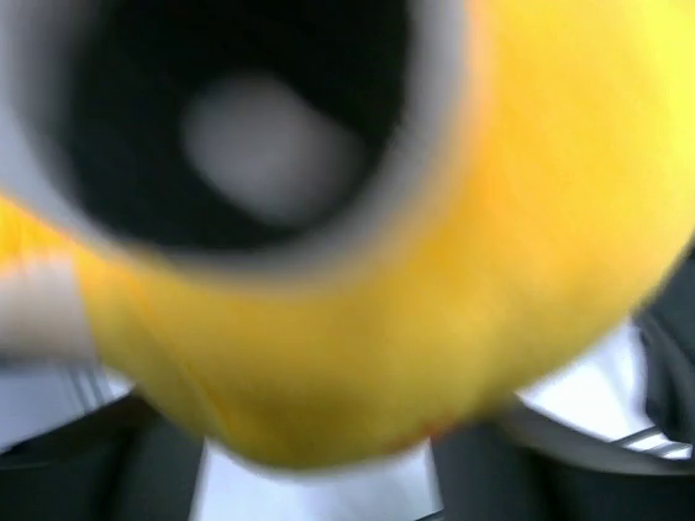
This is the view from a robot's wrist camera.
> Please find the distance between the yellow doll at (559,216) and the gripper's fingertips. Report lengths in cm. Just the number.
9.1
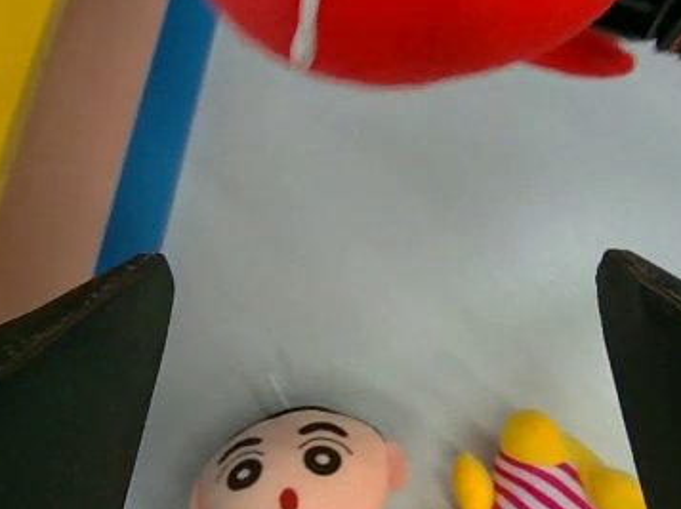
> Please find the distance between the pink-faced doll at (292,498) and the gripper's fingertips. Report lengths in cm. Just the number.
33.8
